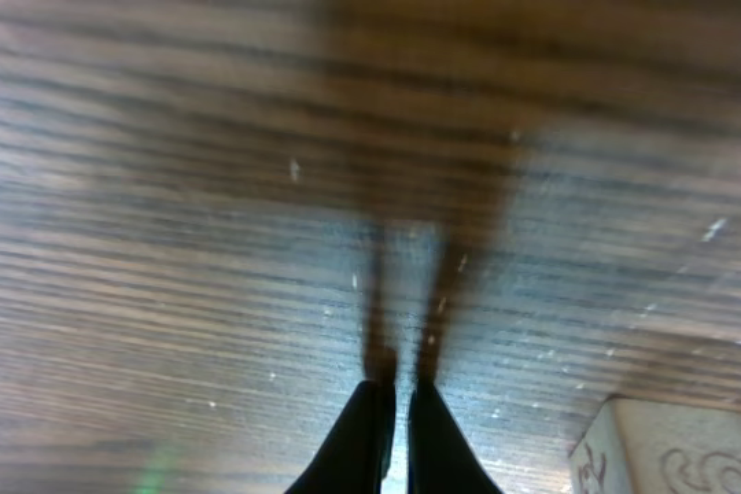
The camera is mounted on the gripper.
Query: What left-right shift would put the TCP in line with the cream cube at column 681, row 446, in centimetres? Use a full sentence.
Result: The left/right displacement of the cream cube at column 681, row 446 relative to the tool tip is 5.6 centimeters right.
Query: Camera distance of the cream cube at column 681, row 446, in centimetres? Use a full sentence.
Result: The camera depth at the cream cube at column 681, row 446 is 8.1 centimeters.
